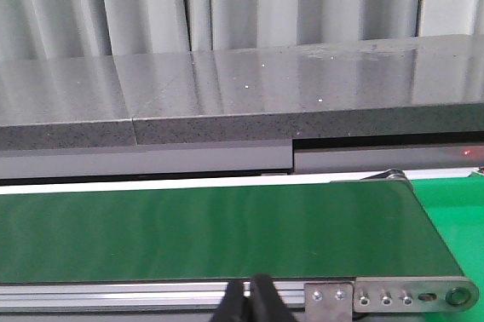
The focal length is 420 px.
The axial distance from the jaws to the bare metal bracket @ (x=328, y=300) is 15.4 cm.
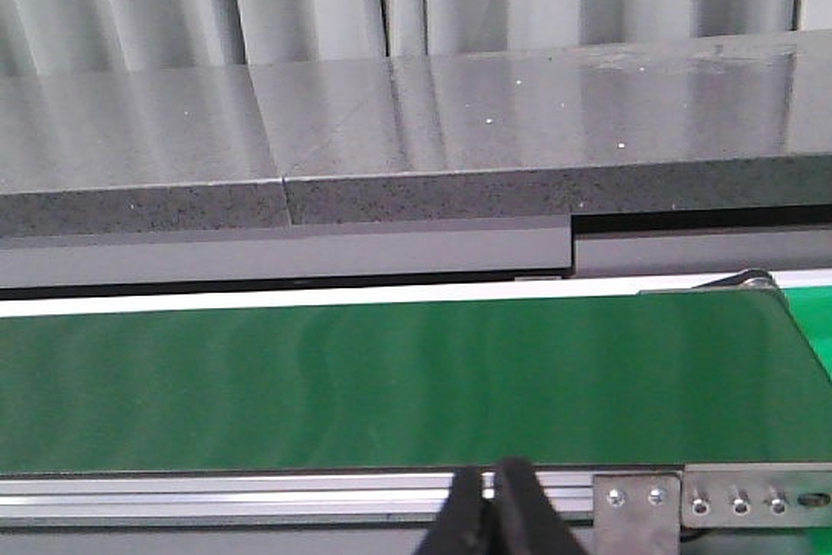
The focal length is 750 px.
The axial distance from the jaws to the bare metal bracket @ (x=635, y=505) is 15.4 cm.
